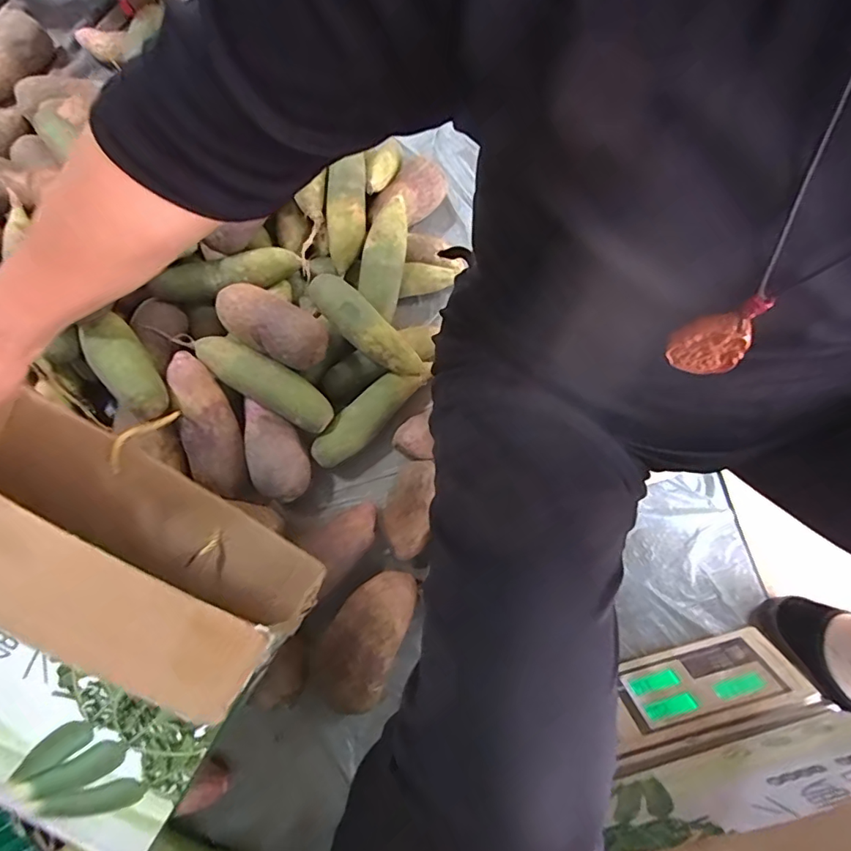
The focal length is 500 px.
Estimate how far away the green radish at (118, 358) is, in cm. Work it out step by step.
Opposite edges: (89, 317), (157, 417)
Real size: about 15.1 cm
Size in the image = sqrt((157 - 89)^2 + (417 - 317)^2) = 121 px
Distance from the camera = focal length * real size / size in the image = 500 * 15.1 / 121 = 62.4 cm
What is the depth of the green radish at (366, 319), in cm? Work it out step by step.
Opposite edges: (316, 276), (417, 376)
Real size: about 19.6 cm
Size in the image = sqrt((417 - 316)^2 + (376 - 276)^2) = 142 px
Distance from the camera = focal length * real size / size in the image = 500 * 19.6 / 142 = 69.0 cm
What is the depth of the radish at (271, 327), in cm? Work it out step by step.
Opposite edges: (216, 297), (326, 352)
Real size: about 16.2 cm
Size in the image = sqrt((326 - 216)^2 + (352 - 297)^2) = 123 px
Distance from the camera = focal length * real size / size in the image = 500 * 16.2 / 123 = 65.9 cm
